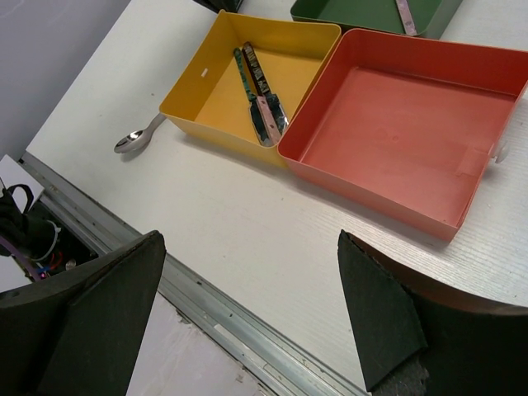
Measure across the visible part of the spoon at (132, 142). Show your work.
Real size ≈ 8.5 cm
Edge pixels: (117, 153), (161, 123)
Apparent size = sqrt((161 - 117)^2 + (153 - 123)^2) = 53 px
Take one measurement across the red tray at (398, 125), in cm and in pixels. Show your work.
Real size ≈ 18.8 cm
Edge pixels: (361, 203), (437, 41)
Apparent size = sqrt((437 - 361)^2 + (203 - 41)^2) = 179 px
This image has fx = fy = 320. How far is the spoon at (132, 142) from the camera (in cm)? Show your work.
Distance from the camera = focal length * real size / apparent size = 320 * 8.5 / 53 = 51.3 cm
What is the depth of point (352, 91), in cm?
41.9
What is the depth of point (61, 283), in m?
0.085
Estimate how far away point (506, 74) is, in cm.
32.4
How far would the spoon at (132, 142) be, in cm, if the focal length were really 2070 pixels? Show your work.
Distance from the camera = focal length * real size / apparent size = 2070 * 8.5 / 53 = 332.0 cm
